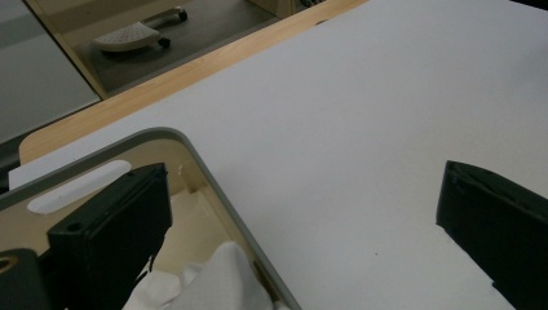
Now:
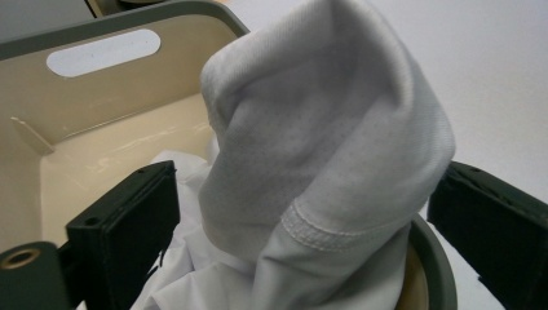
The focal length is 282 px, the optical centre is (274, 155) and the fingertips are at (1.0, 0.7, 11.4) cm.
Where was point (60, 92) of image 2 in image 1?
[42, 226]
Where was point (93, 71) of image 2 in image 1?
[68, 205]
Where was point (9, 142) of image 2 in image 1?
out of view
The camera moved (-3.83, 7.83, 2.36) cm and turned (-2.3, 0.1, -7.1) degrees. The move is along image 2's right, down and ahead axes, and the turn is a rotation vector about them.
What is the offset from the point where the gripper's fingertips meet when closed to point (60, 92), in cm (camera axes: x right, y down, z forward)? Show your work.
Match in image 1: (42, 226)
Lens distortion: small
Without the rotation = (42, 226) rotated by (2.3, -0.1, 7.1) degrees = (37, 185)
Disparity in y = 185 − 92 = 93 px
Pixels from centre = 185 − 155 = 30 px
Depth = (focal length × move down − pixels from centre × move ahead) / disparity = (282 × 7.83 − 30 × 2.36) / 93 = (2208.06 − 70.8) / 93 = 2137.26 / 93 = 23.0 cm
Right of the camera ≈ -17.7 cm
Down from the camera ≈ -5.2 cm
Offset = (right, down, depth) − fingertips = (-17.7, -5.2, 23.0) − (1.0, 0.7, 11.4) = (-18.7, -5.9, 11.6) cm
Would closing now pinch that exact spot? no
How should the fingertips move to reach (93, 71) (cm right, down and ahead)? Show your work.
Match in image 1: (68, 205)
Lens distortion: small
Without the rotation = (68, 205) rotated by (2.3, -0.1, 7.1) degrees = (64, 168)
Disparity in y = 168 − 71 = 97 px
Pixels from centre = 168 − 155 = 13 px
Depth = (focal length × move down − pixels from centre × move ahead) / disparity = (282 × 7.83 − 13 × 2.36) / 97 = (2208.06 − 30.68) / 97 = 2177.38 / 97 = 22.4 cm
Right of the camera ≈ -14.5 cm
Down from the camera ≈ -6.7 cm
Offset = (right, down, depth) − fingertips = (-14.5, -6.7, 22.4) − (1.0, 0.7, 11.4) = (-15.5, -7.4, 11.0) cm
Would closing now pinch that exact spot? no
